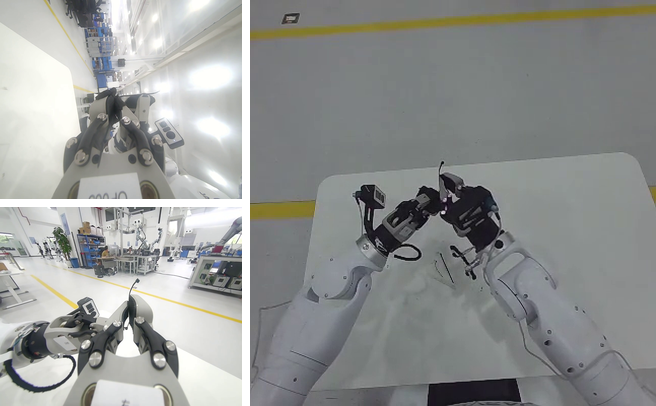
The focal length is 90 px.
how far is it the spot at (x=111, y=233) to the spot at (x=205, y=298)
I need it in cm. Number only.
735

Which is closer to the camera if you compare the spot at (x=111, y=233) and the spot at (x=170, y=371)?
spot at (x=170, y=371)

Would the spot at (x=154, y=300) be more than 400cm from the camera in this shot? (yes/no)
No.

Q: distance between the spot at (x=161, y=272) and the spot at (x=170, y=371)? I need it in cm. Number only.
486

